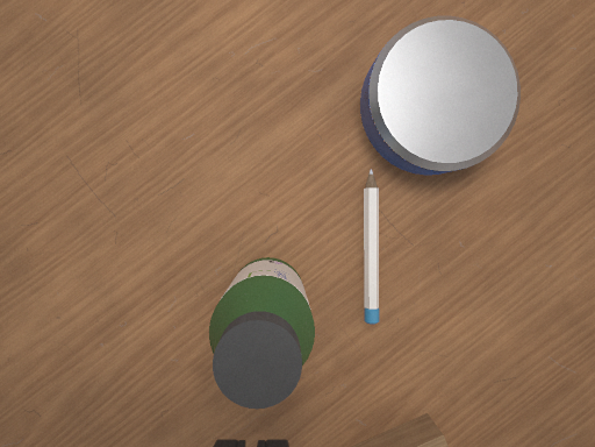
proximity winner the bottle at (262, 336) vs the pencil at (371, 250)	The bottle.
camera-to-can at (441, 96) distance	9.3 in.
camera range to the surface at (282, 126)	10.5 in.
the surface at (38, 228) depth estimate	10.4 in.
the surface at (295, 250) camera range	10.6 in.
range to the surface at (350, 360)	10.8 in.
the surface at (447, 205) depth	10.8 in.
